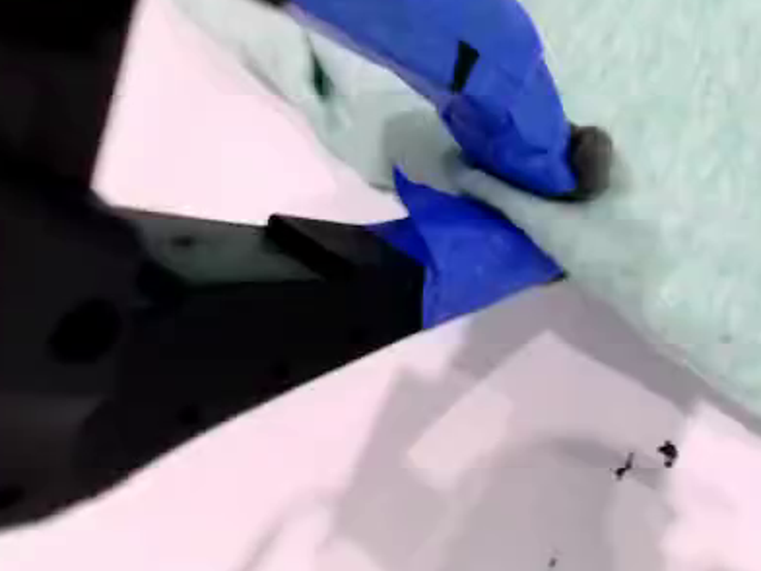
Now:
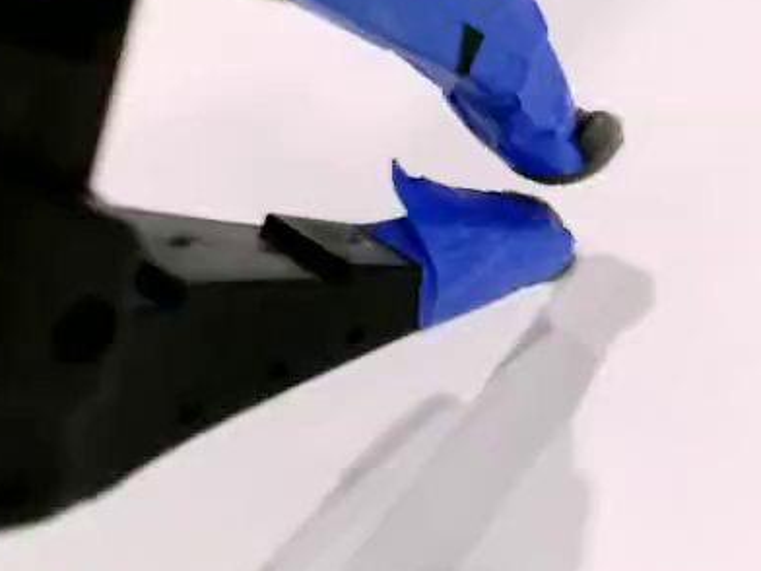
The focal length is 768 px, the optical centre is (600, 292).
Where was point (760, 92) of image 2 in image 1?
[294, 167]
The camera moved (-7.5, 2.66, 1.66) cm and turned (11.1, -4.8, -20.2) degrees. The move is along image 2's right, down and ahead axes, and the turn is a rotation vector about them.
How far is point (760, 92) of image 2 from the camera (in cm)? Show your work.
Same point in image 1: (294, 167)
Lens distortion: small
Without the rotation = (294, 167) rotated by (-11.1, 4.8, 20.2) degrees = (405, 233)
Parallax in x = 405 − 760 = -355 px
Pixels from centre = 405 − 600 = -195 px
Depth = (focal length × move right − pixels from centre × move ahead) ÷ parallax = (768 × (-7.5) − (-195) × 1.66) ÷ (-355) = (-5760 − (-323.7)) ÷ (-355) = -5436.3 ÷ (-355) = 15.3 cm
